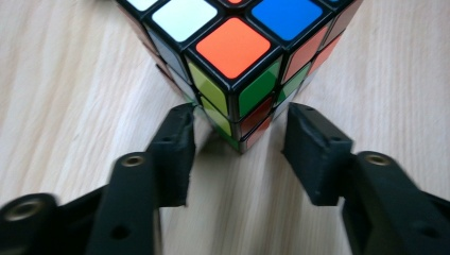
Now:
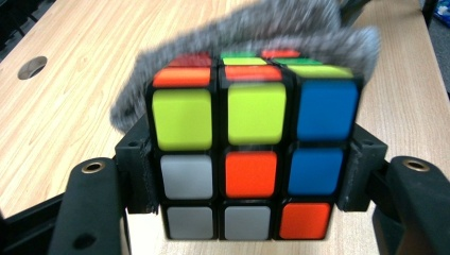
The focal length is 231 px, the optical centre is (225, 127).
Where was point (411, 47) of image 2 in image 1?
out of view
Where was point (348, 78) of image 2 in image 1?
moved
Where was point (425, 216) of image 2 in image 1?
on the gripper
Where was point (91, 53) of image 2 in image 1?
out of view
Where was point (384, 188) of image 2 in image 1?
on the gripper
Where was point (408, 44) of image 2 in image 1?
out of view
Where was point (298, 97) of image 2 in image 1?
moved
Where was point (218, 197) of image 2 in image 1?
moved
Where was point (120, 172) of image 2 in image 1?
on the gripper
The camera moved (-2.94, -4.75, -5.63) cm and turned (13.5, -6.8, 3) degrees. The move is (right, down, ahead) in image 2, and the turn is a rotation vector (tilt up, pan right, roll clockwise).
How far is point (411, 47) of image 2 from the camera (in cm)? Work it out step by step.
Same point in image 1: out of view, so can't triangulate
Depth ≈ 22.3 cm
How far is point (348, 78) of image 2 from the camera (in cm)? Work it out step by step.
Same point in image 1: it moved, so can't triangulate
Depth ≈ 6.3 cm
